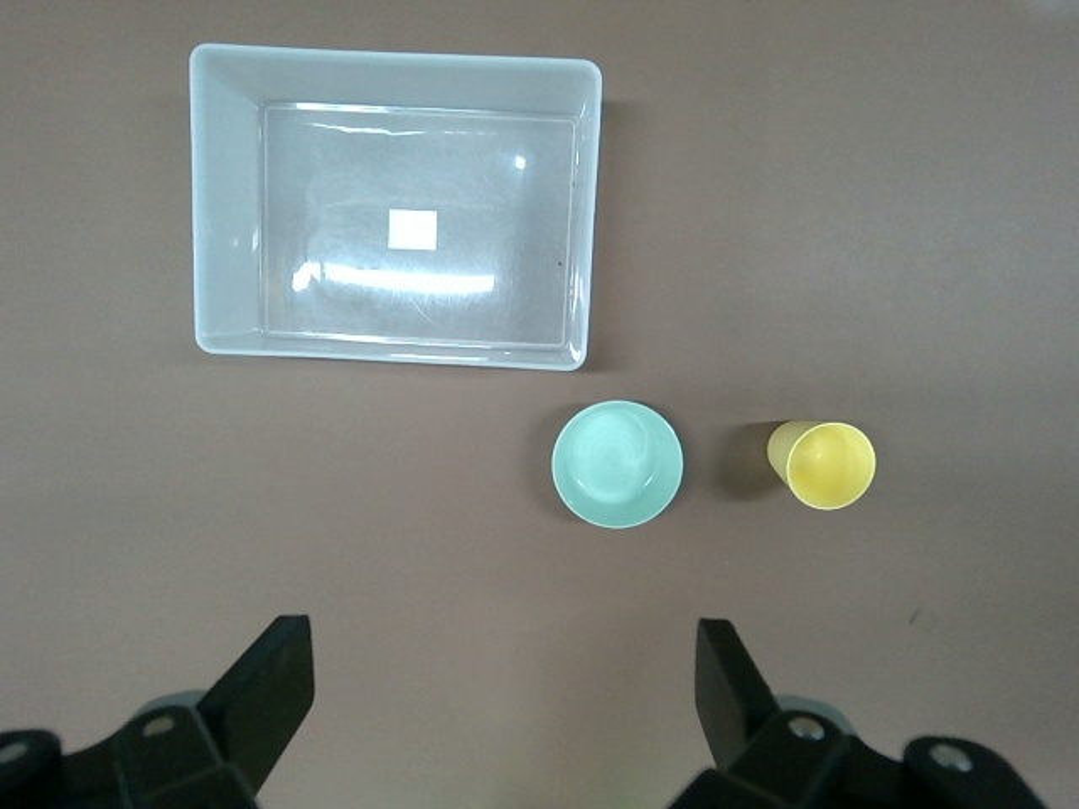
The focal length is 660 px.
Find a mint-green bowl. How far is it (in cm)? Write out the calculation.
Location: (616, 462)
Opposite edges: (552, 464), (681, 464)
Size in the image = 681 - 552 = 129 px
Actual size ≈ 12.4 cm
Distance from the camera = focal length × actual size / size in the image = 660 × 12.4 / 129 = 63.4 cm
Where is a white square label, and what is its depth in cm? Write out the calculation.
Location: (413, 228)
Opposite edges: (388, 228), (435, 231)
Size in the image = √((435 - 388)² + (231 - 228)²) = 47 px
Actual size ≈ 4.5 cm
Distance from the camera = focal length × actual size / size in the image = 660 × 4.5 / 47 = 63.2 cm
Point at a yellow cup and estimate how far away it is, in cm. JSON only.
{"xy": [826, 459], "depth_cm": 60.4}
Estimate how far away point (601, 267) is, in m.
0.617
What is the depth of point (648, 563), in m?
0.657
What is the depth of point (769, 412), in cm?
63.6
